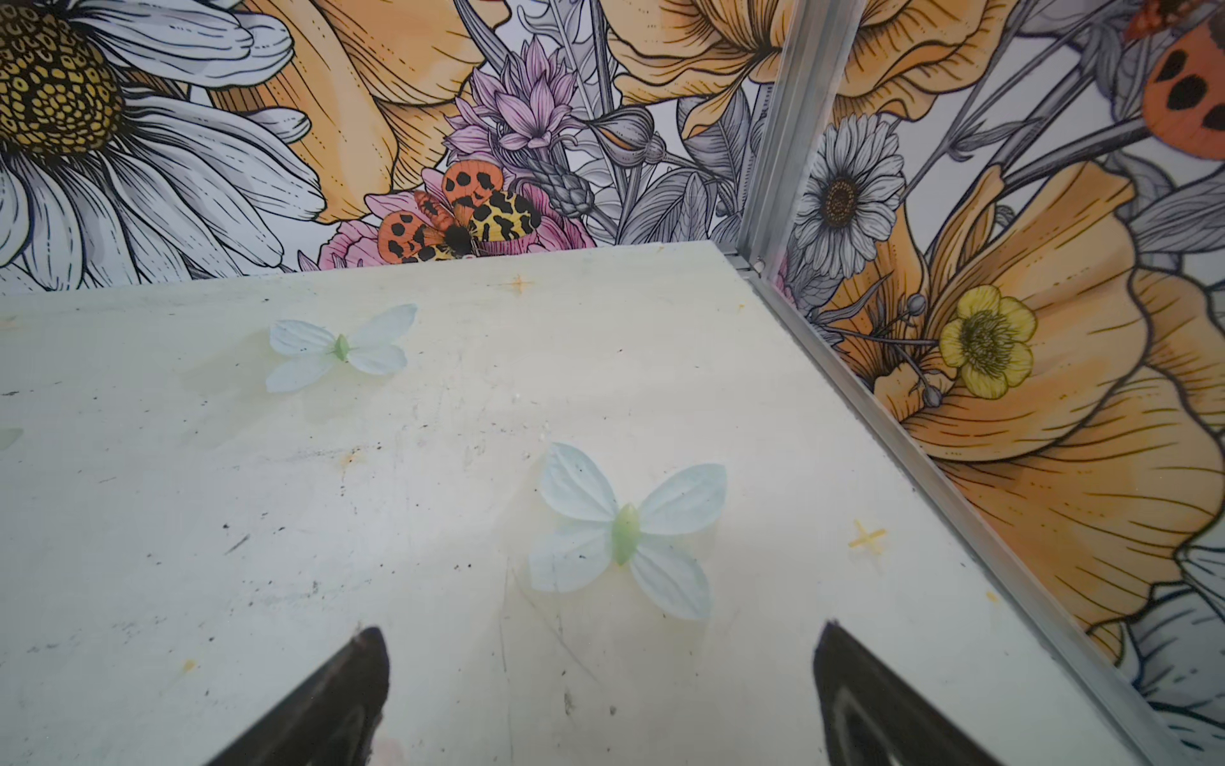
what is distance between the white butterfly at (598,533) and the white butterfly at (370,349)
21.3 centimetres.
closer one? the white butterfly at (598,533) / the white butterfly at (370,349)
The white butterfly at (598,533).
